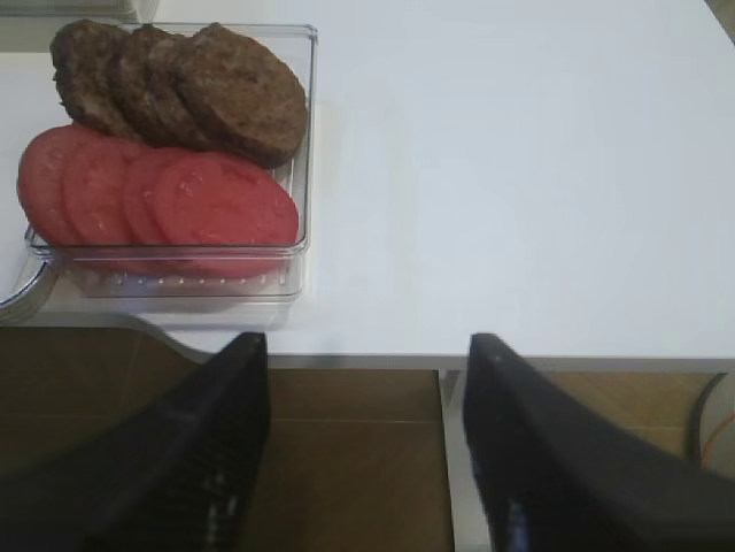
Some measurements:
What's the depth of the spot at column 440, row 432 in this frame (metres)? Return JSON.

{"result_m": 1.054}

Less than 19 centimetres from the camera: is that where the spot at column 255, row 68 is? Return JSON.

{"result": false}

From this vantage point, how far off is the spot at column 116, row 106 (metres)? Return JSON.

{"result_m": 0.323}

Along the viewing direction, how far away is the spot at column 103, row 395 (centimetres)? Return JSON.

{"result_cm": 107.5}

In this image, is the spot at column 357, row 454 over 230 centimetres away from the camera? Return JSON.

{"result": false}

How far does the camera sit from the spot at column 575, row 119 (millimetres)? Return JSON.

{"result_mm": 406}

